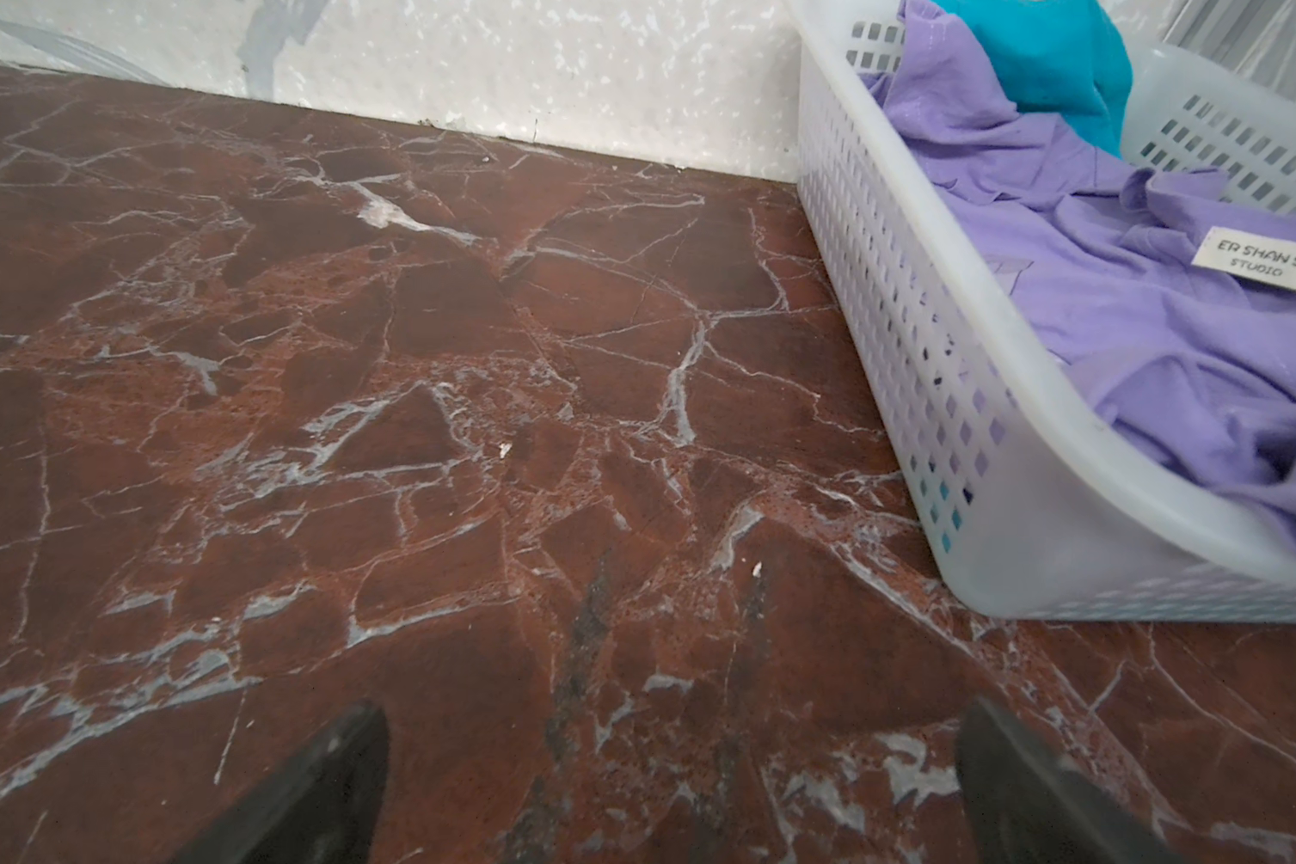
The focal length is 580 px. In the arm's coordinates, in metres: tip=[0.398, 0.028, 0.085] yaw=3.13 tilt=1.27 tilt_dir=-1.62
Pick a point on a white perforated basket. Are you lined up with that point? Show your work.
White perforated basket: at (873, 277)
Spot straight below the gripper: (620, 839)
Offset right in the image ≈ 0.092 m
Offset up in the image ≈ 0.171 m
Image right, in the arm's axes = (cos(yaw), sin(yaw)) = (cos(3.13), sin(3.13)) = (-1.000, 0.012)
Image up, in the arm's axes = (-sin(yaw), cos(yaw)) = (-0.012, -1.000)
Move = offset right × image right + offset up × image up = 0.092 × (-1.000, 0.012) + 0.171 × (-0.012, -1.000) = (-0.094, -0.170) m
New position = tip + move = (0.398, 0.028) + (-0.094, -0.170) = (0.304, -0.142) m
Distance to move = √((-0.094)² + (-0.170)²) = 0.194 m
Lined up (within 0.02 m)? 0.194 ≥ 0.02, so no
